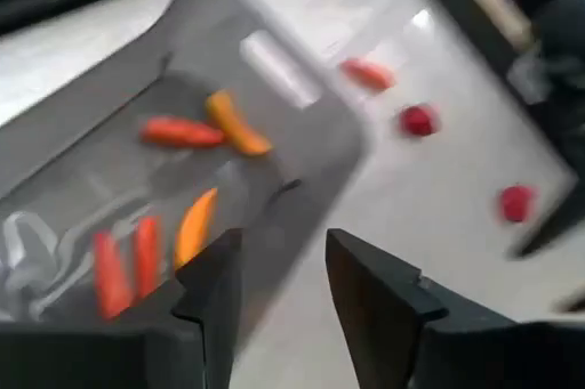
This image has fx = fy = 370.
[request] From the wrist camera, does the red pepper at pixel (170,131) show up left or right of the gripper?
[reply] Left.
[request] Distance from the jaw tips to the red pepper at pixel (170,131) along the approach axis?
[reply] 14.5 cm.
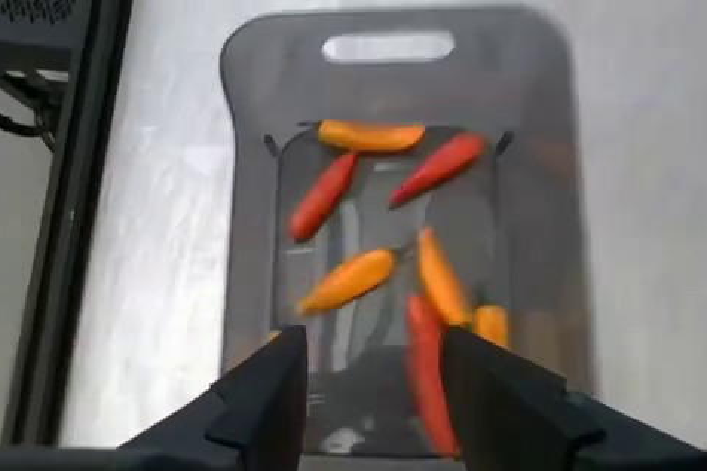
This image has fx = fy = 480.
[request] From the wrist camera, does the red pepper at pixel (464,147) show up left or right of the gripper?
[reply] Right.
[request] Distance from the jaw tips to the red pepper at pixel (464,147) along the approach axis?
[reply] 16.6 cm.
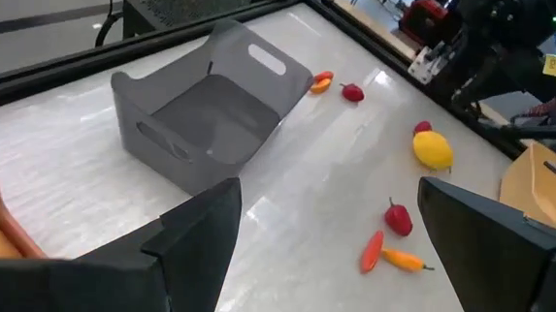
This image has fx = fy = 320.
[request] From the wrist camera, does the red pepper at pixel (396,216) show up left or right of the gripper?
[reply] Right.
[request] Distance from the jaw tips to the red pepper at pixel (396,216) along the approach axis?
[reply] 23.5 cm.
